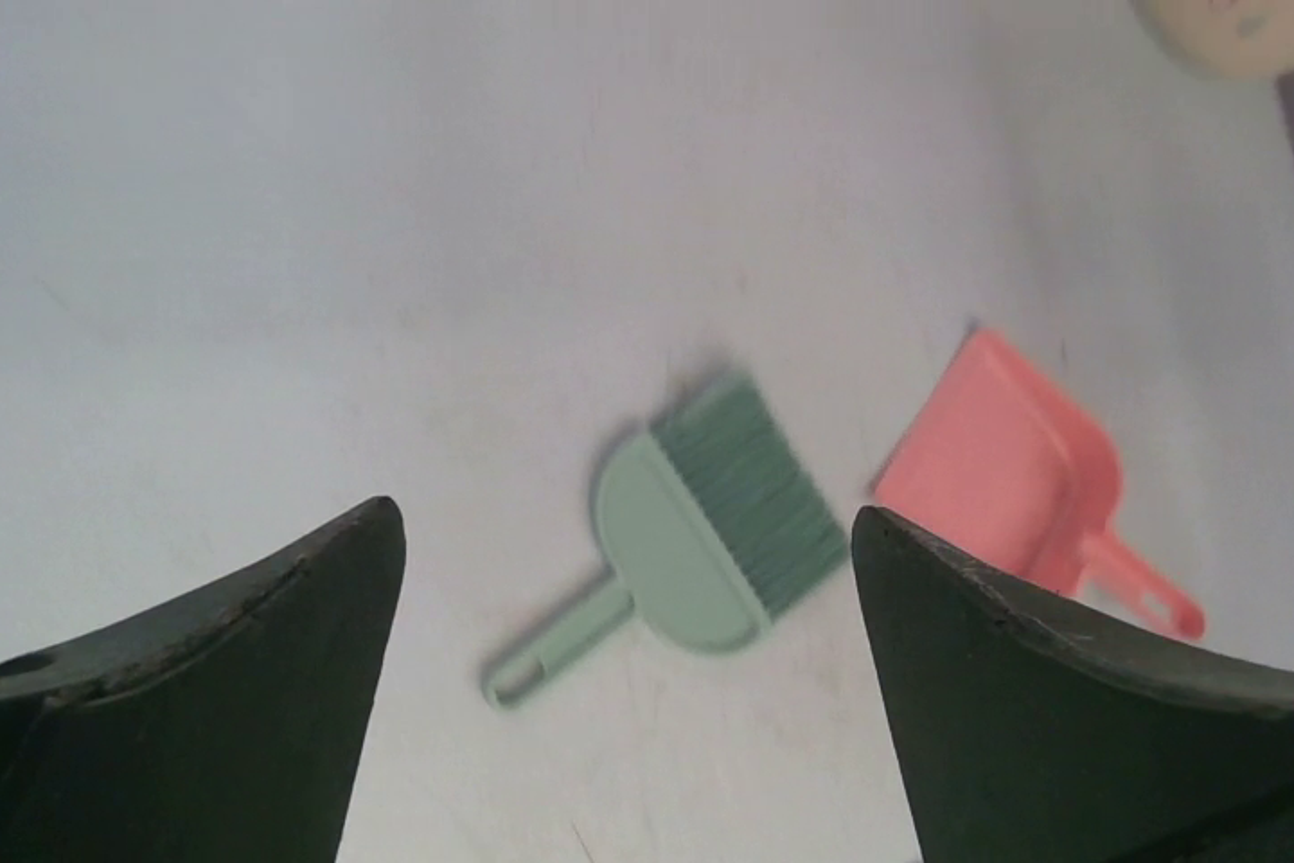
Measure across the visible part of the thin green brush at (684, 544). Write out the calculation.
Physical size ~ 19.3 cm
Endpoints: (485, 674), (801, 468)
Apparent size = sqrt((801 - 485)**2 + (674 - 468)**2) = 377 px
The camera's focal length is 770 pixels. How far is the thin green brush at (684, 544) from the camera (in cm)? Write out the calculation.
Distance from the camera = focal length * physical size / apparent size = 770 * 19.3 / 377 = 39.4 cm
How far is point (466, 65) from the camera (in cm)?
38.1
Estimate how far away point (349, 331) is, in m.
0.34
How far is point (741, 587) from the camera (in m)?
0.39
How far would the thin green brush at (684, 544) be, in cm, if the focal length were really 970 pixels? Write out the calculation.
Distance from the camera = focal length * physical size / apparent size = 970 * 19.3 / 377 = 49.7 cm
